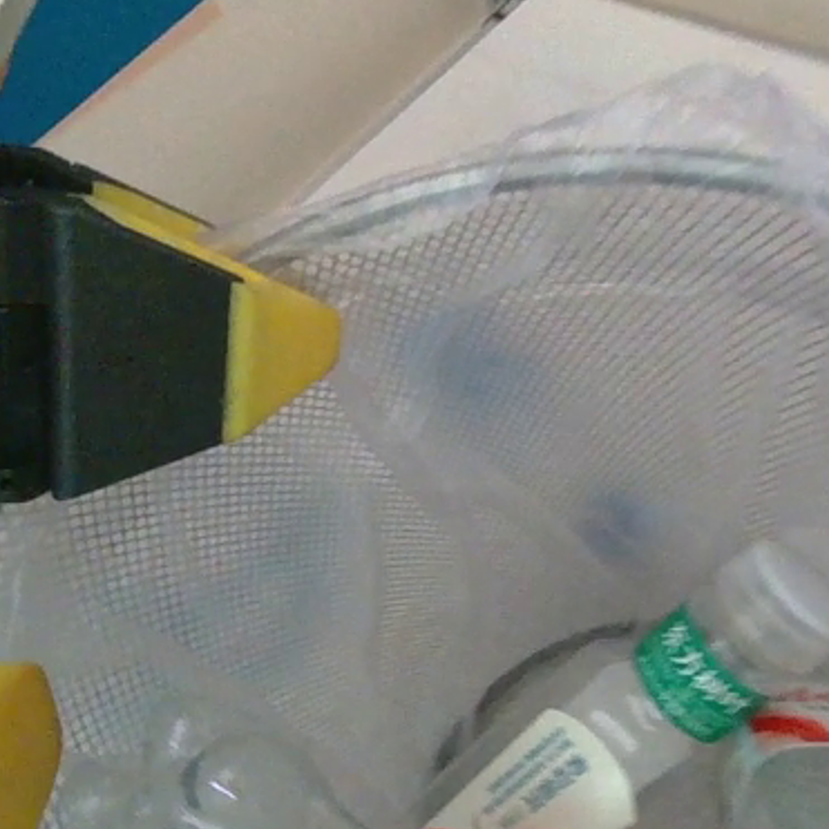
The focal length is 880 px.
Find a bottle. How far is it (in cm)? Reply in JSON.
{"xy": [588, 742], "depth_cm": 28.5}
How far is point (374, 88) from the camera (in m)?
0.743
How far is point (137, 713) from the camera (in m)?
0.217
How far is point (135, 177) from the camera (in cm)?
63.2
